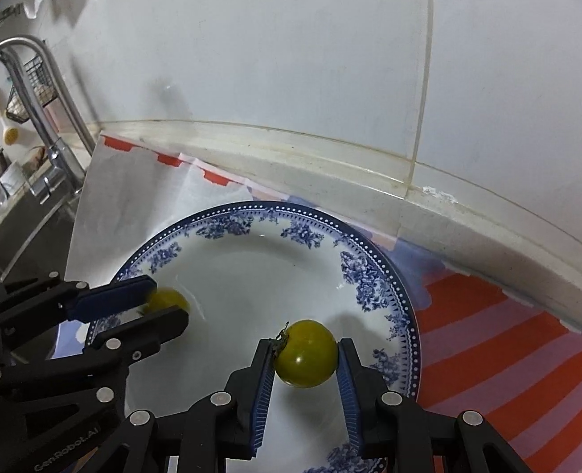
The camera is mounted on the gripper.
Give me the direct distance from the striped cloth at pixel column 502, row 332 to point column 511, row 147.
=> 0.109 m or so.
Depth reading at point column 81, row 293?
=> Close to 0.116 m.
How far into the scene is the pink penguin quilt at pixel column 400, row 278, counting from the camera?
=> I can't see the pink penguin quilt here.
